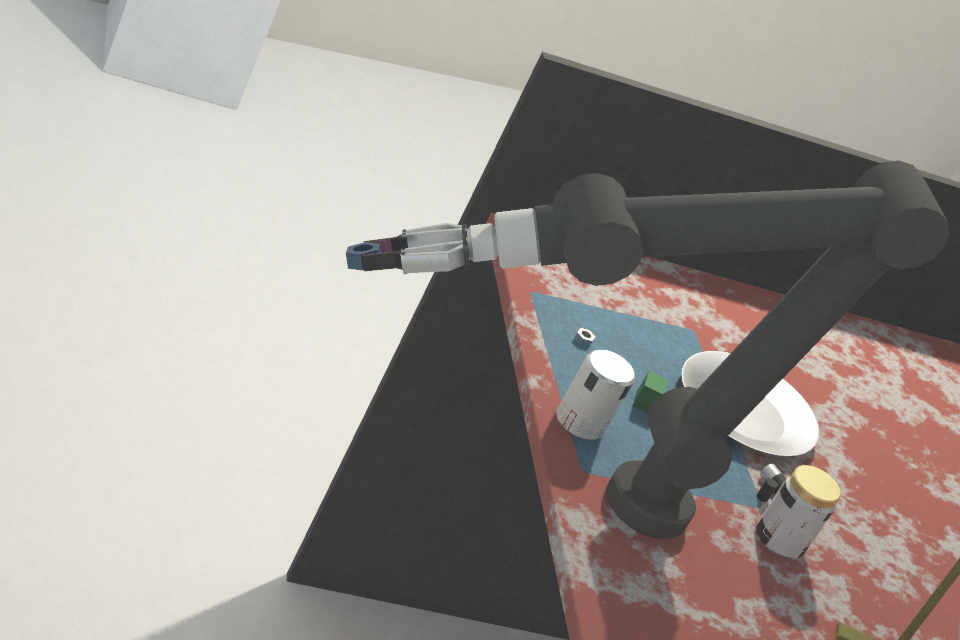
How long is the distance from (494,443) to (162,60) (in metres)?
1.74

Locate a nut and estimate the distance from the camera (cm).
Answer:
(358, 253), 231.7 cm

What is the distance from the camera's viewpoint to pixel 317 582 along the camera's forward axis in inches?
145.02

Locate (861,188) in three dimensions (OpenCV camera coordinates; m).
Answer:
(0.464, -0.160, 2.393)

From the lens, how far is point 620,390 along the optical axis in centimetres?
268.6

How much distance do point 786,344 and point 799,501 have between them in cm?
28.3

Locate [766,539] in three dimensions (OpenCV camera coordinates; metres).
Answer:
(0.393, 0.301, 2.702)

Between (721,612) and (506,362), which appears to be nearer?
(721,612)

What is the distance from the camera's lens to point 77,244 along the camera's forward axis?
4221 millimetres

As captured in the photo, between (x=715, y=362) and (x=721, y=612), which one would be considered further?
(x=715, y=362)

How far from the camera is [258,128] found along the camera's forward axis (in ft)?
16.04

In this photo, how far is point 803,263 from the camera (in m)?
3.35

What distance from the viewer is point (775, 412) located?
2985 mm

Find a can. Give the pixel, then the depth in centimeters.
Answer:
(595,395), 268.9 centimeters

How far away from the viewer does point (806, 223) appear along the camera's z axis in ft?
7.71

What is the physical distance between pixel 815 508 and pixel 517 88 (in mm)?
3116

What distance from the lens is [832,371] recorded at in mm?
3159

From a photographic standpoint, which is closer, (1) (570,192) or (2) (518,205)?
(1) (570,192)

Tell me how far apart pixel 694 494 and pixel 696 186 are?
2.192 ft
